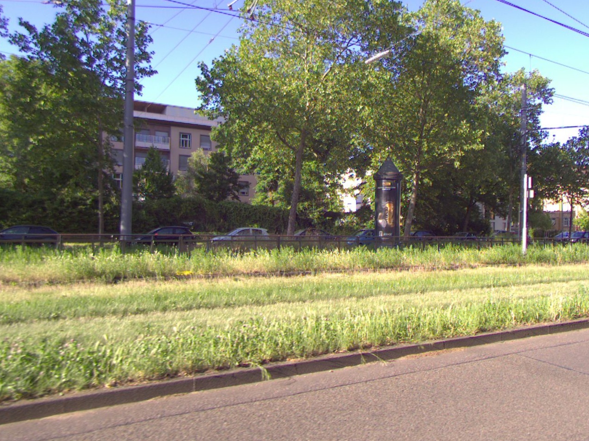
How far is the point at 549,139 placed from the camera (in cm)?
3689

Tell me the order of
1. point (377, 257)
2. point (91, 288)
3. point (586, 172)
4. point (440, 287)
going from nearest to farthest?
1. point (91, 288)
2. point (440, 287)
3. point (377, 257)
4. point (586, 172)

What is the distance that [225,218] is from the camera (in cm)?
4082

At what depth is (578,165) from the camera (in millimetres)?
40124

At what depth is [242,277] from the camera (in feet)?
35.0

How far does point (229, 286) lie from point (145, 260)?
3169 mm

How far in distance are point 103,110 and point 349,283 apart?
1964cm

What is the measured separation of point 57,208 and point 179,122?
147 feet

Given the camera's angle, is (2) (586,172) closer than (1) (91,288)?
No

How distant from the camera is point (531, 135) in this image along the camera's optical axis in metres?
37.7

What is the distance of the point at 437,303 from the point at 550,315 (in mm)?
1644

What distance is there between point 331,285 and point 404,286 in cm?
157

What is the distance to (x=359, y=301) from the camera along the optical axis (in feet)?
25.0

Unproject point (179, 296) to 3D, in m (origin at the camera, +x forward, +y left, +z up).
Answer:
(7.43, 1.86, -1.18)

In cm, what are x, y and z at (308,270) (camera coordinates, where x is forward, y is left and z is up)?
(1225, -38, -128)

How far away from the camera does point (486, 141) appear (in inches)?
1151

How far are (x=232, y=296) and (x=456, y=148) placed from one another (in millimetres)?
23621

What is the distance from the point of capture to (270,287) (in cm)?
848

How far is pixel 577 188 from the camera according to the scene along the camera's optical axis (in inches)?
1484

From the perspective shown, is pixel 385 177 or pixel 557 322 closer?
pixel 557 322

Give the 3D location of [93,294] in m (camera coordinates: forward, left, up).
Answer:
(7.51, 3.26, -1.16)

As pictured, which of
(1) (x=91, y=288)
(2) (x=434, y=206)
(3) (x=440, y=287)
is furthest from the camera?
(2) (x=434, y=206)

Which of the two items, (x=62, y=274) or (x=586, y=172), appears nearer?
(x=62, y=274)
